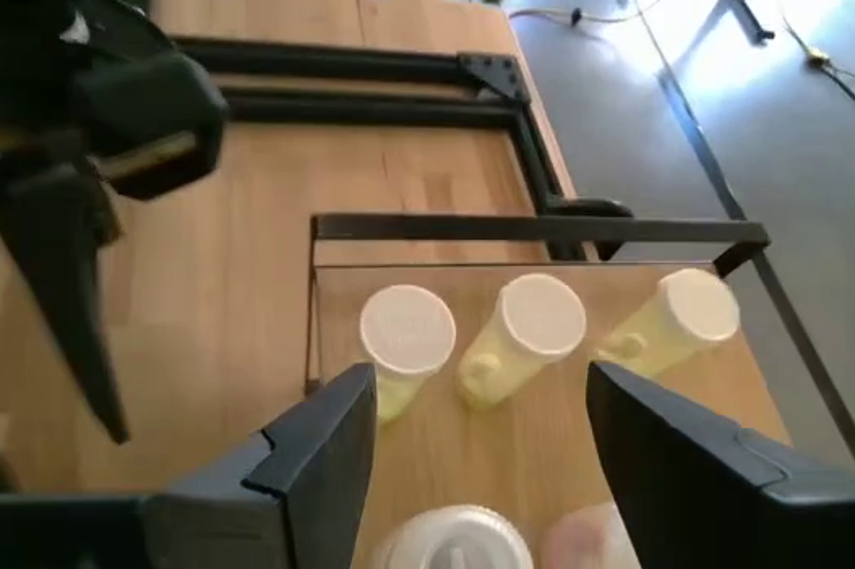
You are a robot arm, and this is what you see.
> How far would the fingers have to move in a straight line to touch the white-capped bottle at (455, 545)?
~45 mm
